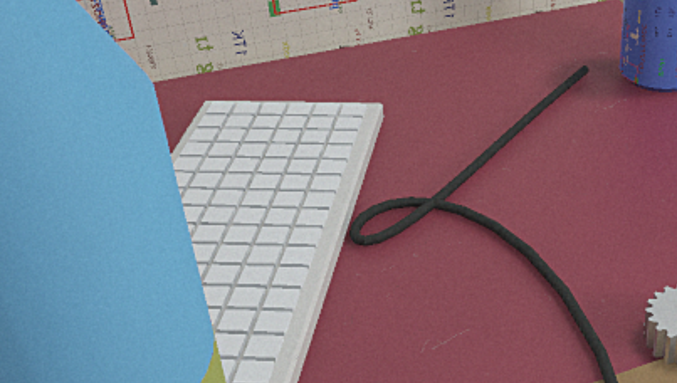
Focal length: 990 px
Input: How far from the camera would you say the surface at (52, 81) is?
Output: ~8.9 inches.
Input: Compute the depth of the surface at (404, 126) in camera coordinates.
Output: ~28.0 inches.
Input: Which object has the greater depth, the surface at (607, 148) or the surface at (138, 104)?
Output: The surface at (607, 148).
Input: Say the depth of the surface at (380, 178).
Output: ~25.8 inches.
